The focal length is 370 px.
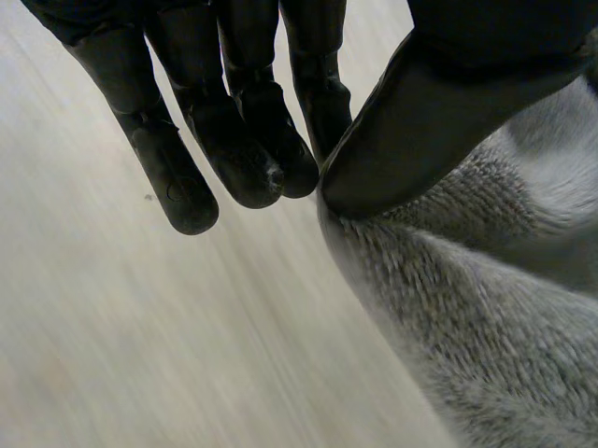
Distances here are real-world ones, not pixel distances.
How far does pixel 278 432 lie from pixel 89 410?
9.34 inches

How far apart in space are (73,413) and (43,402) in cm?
3.5

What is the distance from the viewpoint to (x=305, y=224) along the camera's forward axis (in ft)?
2.005

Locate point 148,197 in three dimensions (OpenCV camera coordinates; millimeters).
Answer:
(-219, -43, 528)

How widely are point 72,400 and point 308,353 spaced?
303 millimetres

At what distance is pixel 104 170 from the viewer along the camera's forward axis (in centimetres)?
51.8

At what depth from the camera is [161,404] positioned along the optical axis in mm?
455

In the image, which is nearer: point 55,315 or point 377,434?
point 55,315

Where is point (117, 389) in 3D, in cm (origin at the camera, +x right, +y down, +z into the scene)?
(-22.3, 19.9, 44.4)

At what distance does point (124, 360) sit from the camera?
0.457 meters

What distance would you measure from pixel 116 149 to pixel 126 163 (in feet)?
0.082

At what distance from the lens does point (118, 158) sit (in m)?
0.529

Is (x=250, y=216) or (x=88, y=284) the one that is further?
(x=250, y=216)

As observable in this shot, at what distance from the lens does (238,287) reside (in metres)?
0.538

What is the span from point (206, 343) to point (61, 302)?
0.188 metres

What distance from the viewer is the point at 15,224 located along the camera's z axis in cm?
46.3

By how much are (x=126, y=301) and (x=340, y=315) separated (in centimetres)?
31.1

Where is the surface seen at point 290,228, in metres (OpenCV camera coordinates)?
(-0.016, 0.002, 0.599)

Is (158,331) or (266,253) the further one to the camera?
(266,253)

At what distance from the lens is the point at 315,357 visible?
544mm

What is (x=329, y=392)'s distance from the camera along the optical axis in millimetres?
534
